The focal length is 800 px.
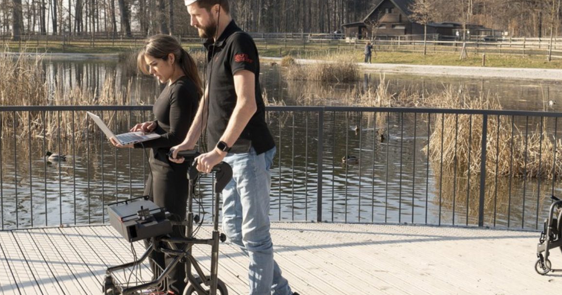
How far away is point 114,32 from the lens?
57.3 m

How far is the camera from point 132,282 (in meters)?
4.80

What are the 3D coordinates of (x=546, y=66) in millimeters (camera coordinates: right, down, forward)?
(13822, -4212, 41073)

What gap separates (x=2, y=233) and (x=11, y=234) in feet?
0.25

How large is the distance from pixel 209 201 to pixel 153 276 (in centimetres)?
651

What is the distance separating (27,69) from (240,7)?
58.1 metres

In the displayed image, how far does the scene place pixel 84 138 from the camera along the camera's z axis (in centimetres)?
1508

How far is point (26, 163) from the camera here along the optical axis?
13551mm

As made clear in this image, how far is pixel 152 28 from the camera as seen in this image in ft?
189

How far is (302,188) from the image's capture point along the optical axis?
1211 centimetres

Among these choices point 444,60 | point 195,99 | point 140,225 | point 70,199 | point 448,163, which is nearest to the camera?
point 140,225

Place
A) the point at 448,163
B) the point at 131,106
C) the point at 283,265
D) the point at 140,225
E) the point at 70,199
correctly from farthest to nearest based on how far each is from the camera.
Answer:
the point at 448,163 > the point at 70,199 > the point at 131,106 > the point at 283,265 > the point at 140,225

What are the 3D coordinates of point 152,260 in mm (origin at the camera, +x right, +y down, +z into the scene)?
(-666, 588, 4160)

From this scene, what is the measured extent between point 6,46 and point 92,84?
10.8 metres

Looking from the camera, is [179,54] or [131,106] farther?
[131,106]

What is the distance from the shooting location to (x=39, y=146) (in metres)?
14.7

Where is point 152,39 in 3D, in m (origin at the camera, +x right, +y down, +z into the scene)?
(-0.68, -0.57, 4.24)

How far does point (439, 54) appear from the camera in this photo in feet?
162

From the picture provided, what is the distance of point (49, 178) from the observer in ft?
40.9

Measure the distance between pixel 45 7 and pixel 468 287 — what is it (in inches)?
2222

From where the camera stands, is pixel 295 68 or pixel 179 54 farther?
pixel 295 68

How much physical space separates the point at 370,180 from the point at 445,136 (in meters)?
1.62
